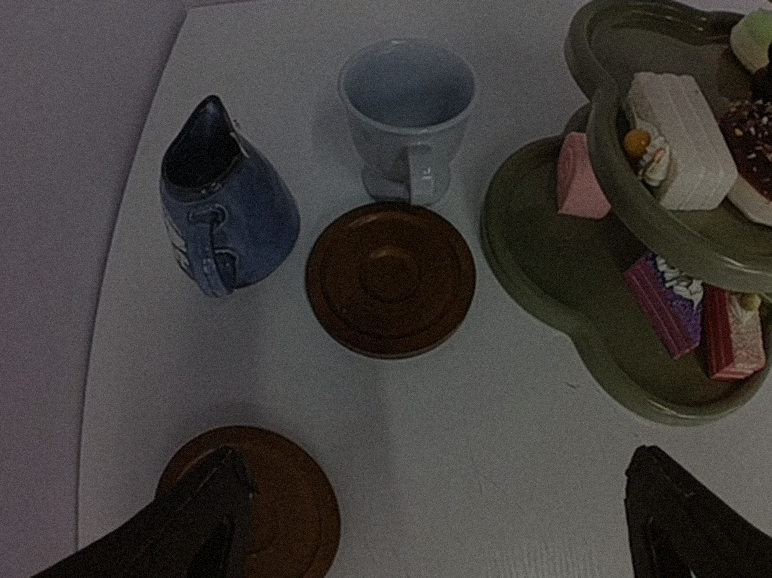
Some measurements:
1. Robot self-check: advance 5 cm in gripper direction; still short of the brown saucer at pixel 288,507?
yep
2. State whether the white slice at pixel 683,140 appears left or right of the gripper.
right
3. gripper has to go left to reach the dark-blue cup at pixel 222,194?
yep
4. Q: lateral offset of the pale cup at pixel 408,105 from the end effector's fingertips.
left: 2.4 cm
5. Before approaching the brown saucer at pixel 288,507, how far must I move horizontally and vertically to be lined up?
left: 8.5 cm, down: 15.5 cm
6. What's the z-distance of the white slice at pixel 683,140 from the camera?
19.7 cm
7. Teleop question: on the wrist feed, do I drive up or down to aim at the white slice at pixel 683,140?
up
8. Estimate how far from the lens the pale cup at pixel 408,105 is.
33.9 cm
